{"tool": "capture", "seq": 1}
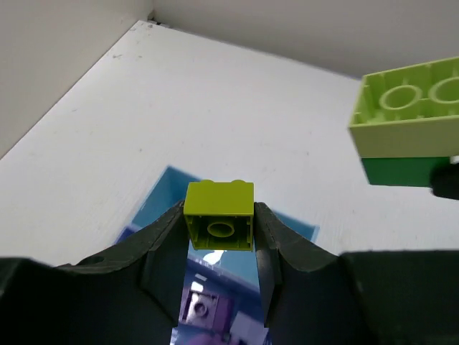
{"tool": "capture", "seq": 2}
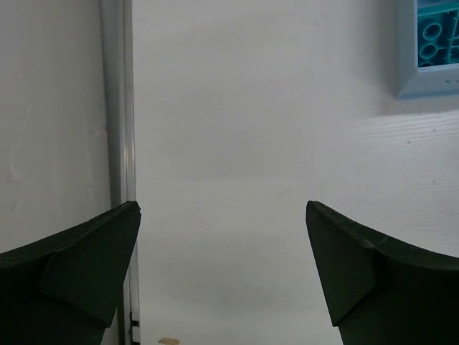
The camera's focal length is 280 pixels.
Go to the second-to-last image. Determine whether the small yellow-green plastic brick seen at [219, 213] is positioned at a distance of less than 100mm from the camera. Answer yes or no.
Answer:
no
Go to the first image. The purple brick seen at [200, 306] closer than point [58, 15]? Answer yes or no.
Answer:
yes
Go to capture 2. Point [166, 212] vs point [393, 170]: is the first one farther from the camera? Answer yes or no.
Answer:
yes
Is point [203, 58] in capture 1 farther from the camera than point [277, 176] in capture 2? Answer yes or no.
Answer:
yes
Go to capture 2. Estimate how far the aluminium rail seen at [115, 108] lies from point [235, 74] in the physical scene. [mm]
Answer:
approx. 195mm
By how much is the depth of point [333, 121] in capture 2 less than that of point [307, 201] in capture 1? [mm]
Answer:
53mm
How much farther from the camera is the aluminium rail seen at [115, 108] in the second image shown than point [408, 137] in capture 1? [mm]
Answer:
319mm
